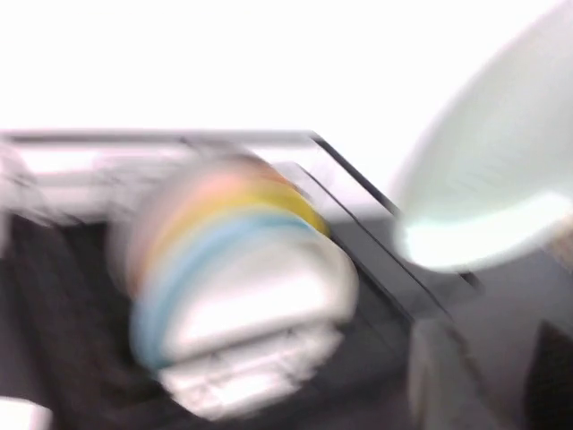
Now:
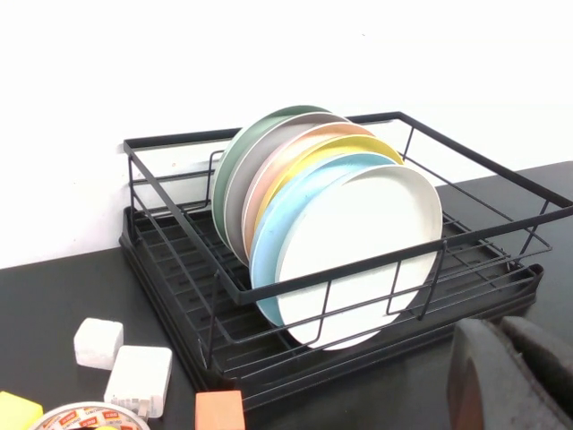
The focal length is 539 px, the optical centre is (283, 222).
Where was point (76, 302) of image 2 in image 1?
out of view
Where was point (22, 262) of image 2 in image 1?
out of view
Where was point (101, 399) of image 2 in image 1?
out of view
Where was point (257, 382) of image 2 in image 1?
out of view
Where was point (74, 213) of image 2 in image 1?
out of view
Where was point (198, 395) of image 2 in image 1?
out of view
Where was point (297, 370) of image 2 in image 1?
out of view
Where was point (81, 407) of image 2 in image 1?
out of view
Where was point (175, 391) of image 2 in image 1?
out of view
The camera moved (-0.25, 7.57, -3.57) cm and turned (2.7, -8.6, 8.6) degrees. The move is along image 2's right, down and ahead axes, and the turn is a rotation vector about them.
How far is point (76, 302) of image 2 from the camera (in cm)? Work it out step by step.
In image 1: out of view, so can't triangulate
Depth by eye ≈ 57.3 cm
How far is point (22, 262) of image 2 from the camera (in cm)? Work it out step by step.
In image 1: out of view, so can't triangulate
Depth by eye ≈ 63.8 cm
